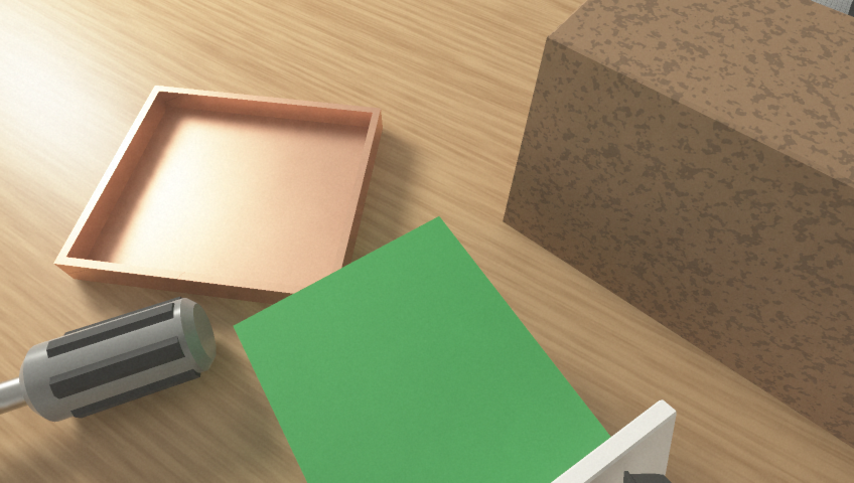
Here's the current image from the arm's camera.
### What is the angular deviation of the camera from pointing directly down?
31°

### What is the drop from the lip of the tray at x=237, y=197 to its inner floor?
0.01 m

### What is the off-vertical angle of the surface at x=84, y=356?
82°

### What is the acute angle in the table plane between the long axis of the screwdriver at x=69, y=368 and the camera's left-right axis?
21°

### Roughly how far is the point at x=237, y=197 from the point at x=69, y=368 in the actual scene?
0.09 m

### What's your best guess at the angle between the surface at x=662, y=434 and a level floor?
67°

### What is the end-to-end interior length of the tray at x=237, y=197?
0.10 m

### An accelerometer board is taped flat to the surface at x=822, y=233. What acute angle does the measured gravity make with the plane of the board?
0°

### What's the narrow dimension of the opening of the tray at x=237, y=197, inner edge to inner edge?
0.09 m

